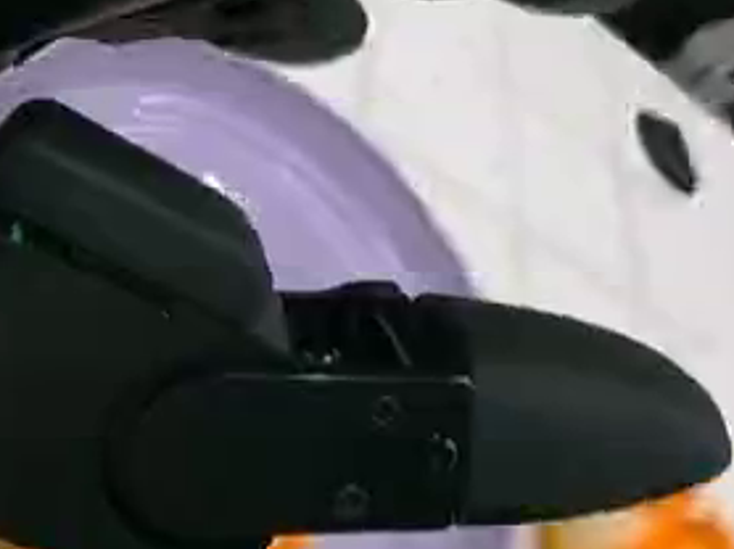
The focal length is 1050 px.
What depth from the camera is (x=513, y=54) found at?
0.536 m

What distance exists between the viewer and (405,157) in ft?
1.396

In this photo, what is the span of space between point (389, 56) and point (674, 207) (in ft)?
0.721

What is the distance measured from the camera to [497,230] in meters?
0.448

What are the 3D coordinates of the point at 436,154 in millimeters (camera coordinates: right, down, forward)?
(30, -52, 442)

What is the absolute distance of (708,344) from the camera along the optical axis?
0.534 metres

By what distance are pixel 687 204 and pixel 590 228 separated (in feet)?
0.399

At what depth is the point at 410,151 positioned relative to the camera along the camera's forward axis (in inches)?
16.92

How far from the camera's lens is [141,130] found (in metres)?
0.312

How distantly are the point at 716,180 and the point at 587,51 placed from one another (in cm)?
12.5

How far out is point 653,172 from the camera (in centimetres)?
58.8

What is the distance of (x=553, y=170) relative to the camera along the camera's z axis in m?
0.507

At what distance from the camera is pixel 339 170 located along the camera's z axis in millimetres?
356

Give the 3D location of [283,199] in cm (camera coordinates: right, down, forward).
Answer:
(-2.7, -2.5, 34.3)

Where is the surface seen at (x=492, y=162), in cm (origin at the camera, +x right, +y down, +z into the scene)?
(5.8, -5.2, 47.1)
